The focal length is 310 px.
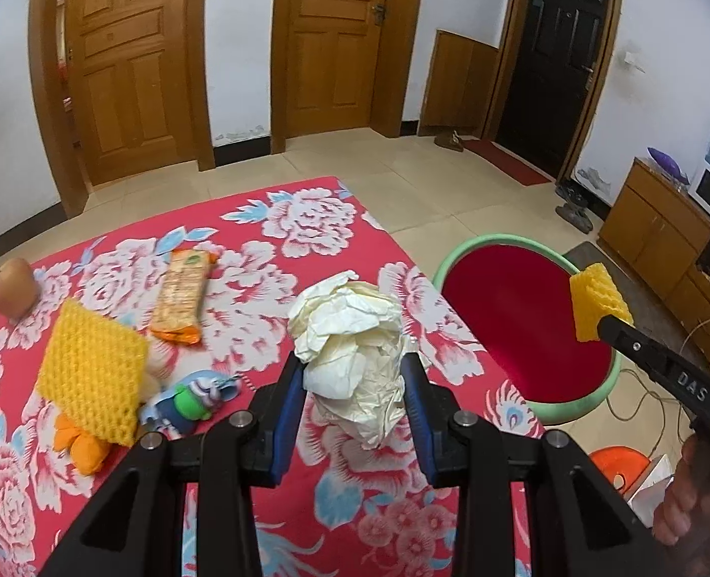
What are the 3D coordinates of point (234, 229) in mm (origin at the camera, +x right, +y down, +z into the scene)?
(-133, -64, 323)

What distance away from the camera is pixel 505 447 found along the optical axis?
6.9 centimetres

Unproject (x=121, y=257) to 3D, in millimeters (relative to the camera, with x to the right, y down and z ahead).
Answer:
(-265, -33, 278)

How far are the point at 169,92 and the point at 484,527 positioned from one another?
2.006 meters

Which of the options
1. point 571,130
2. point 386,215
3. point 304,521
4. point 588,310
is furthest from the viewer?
point 571,130

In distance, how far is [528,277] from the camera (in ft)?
1.273

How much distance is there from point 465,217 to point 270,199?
125.7 centimetres

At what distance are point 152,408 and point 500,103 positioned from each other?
2.992m

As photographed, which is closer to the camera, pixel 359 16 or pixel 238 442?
pixel 238 442

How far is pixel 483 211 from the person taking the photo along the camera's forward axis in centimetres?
148.8

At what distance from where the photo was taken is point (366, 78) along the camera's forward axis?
74.96 inches

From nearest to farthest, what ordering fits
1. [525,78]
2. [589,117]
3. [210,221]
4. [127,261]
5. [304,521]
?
[304,521], [127,261], [210,221], [589,117], [525,78]

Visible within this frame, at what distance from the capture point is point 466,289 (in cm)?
39.7

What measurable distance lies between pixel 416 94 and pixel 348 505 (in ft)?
7.897

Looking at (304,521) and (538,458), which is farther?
(304,521)

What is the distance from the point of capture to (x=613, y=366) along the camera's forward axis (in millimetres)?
235

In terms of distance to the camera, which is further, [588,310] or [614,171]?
[614,171]

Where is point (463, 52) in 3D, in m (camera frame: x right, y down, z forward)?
(0.815, -1.771, 1.733)

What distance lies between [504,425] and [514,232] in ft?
4.680

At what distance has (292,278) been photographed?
0.918 ft

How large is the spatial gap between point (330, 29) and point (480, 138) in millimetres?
1634

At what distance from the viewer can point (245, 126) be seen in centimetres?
152.5

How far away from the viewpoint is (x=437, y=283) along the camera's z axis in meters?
0.324
